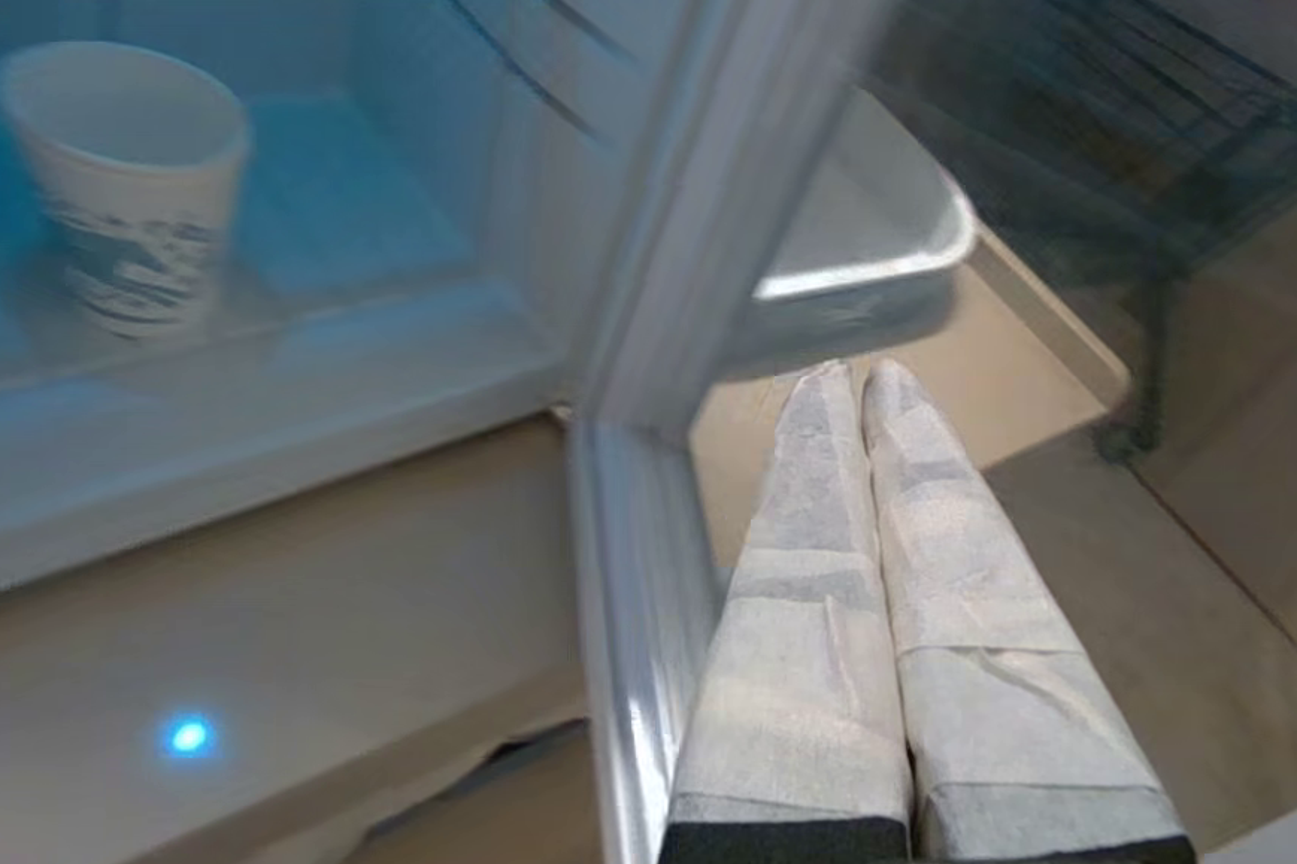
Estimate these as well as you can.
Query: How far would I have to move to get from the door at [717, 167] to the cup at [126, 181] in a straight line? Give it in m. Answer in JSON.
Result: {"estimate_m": 0.221}
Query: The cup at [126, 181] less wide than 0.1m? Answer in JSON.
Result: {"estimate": true}
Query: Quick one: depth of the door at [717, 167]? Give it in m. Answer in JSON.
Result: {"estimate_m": 0.378}
